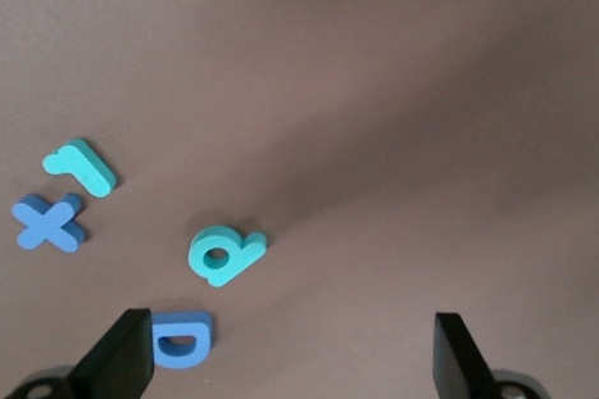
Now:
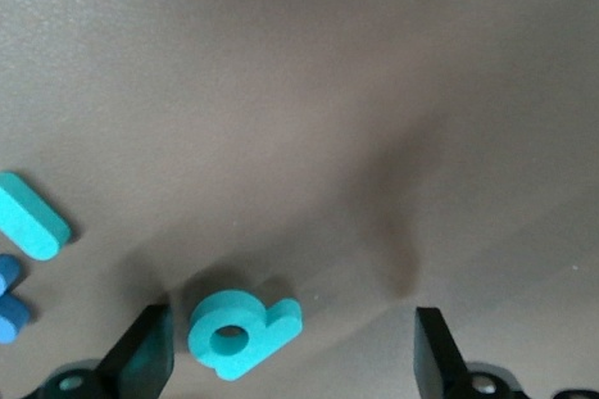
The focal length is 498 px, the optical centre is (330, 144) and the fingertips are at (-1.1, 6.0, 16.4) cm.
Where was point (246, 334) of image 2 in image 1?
[227, 254]
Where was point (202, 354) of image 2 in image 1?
[197, 268]
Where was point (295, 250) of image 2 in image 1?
[264, 199]
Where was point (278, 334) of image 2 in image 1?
[249, 255]
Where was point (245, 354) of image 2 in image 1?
[227, 268]
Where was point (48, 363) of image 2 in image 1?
[95, 269]
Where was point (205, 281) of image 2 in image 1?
[202, 218]
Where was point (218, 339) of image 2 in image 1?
[209, 257]
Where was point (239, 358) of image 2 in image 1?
[223, 271]
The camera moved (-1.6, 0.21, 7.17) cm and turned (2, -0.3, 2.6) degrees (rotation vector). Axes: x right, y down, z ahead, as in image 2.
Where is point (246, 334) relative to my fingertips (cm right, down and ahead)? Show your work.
Same point in image 1: (227, 254)
Lens distortion: small
With the camera's turn undone = (227, 254) rotated by (-2, 0.3, -2.6) degrees = (234, 277)
Parallax in y = 277 - 334 = -57 px
Pixels from centre = 277 - 144 = 133 px
Depth = (focal length × move down - pixels from centre × move ahead) / parallax = (498 × 0.21 - 133 × 7.17) / (-57) = (104.58 - 953.61) / (-57) = -849.03 / (-57) = 14.9 cm
Right of the camera = (x - centre x) × depth / focal length = (246 - 330) × 14.9 / 498 = -2.5 cm
Down from the camera = (y - centre y) × depth / focal length = (334 - 144) × 14.9 / 498 = 5.7 cm
Offset = (right, down, depth) - fingertips = (-2.5, 5.7, 14.9) - (-1.1, 6.0, 16.4) = (-1.4, -0.3, -1.5) cm
Would the fingertips close on that exact spot? yes
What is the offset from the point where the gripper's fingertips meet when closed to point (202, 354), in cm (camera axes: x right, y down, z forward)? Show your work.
Same point in image 1: (197, 268)
Lens distortion: small
With the camera's turn undone = (197, 268) rotated by (-2, 0.3, -2.6) degrees = (205, 292)
Parallax in y = 292 - 354 = -62 px
Pixels from centre = 292 - 144 = 148 px
Depth = (focal length × move down - pixels from centre × move ahead) / parallax = (498 × 0.21 - 148 × 7.17) / (-62) = (104.58 - 1061.16) / (-62) = -956.58 / (-62) = 15.4 cm
Right of the camera = (x - centre x) × depth / focal length = (202 - 330) × 15.4 / 498 = -4.0 cm
Down from the camera = (y - centre y) × depth / focal length = (354 - 144) × 15.4 / 498 = 6.5 cm
Offset = (right, down, depth) - fingertips = (-4.0, 6.5, 15.4) - (-1.1, 6.0, 16.4) = (-2.9, 0.5, -1.0) cm
Would the fingertips close on that exact spot? maybe
